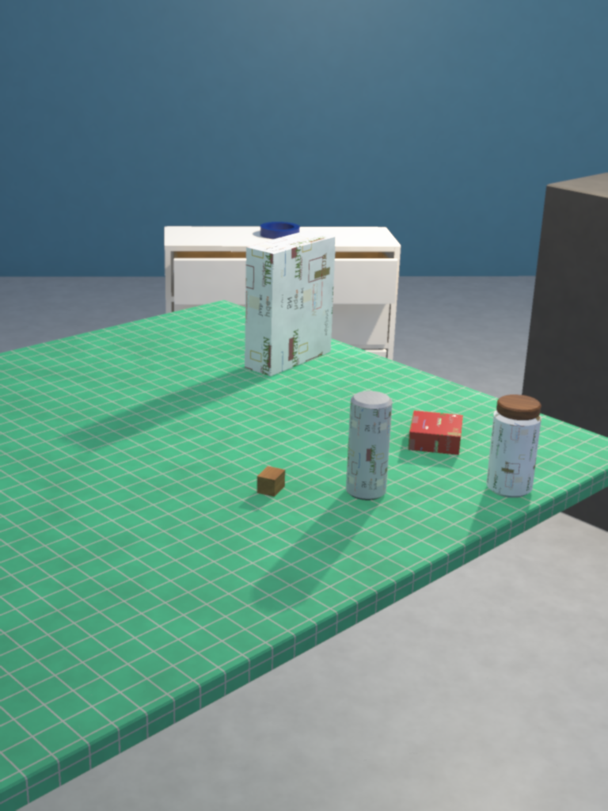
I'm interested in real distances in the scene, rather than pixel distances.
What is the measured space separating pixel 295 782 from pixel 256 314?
0.856m

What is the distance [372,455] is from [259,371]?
483mm

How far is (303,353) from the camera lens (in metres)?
1.864

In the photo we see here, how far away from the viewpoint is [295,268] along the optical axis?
1.783 metres

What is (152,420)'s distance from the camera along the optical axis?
1.625 metres

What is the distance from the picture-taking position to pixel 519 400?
4.623 ft

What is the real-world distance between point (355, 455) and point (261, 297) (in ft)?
1.540

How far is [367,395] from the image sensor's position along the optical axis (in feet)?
4.541

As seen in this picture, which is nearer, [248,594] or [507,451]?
[248,594]

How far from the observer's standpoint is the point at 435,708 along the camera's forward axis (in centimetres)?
219.1

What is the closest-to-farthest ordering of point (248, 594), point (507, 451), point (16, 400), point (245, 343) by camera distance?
point (248, 594) → point (507, 451) → point (16, 400) → point (245, 343)

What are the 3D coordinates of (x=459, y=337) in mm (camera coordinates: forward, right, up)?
(4330, 616, 268)

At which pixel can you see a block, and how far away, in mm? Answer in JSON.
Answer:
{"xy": [271, 481], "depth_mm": 1403}

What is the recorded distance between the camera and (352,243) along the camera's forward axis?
9.411 ft

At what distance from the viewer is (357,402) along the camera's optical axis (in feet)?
4.478

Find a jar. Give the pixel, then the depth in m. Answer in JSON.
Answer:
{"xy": [514, 446], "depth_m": 1.395}

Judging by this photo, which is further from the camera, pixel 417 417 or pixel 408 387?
pixel 408 387

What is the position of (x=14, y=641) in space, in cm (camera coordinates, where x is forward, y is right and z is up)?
(109.9, -29.1, -23.8)

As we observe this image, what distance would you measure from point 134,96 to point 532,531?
9.098 ft
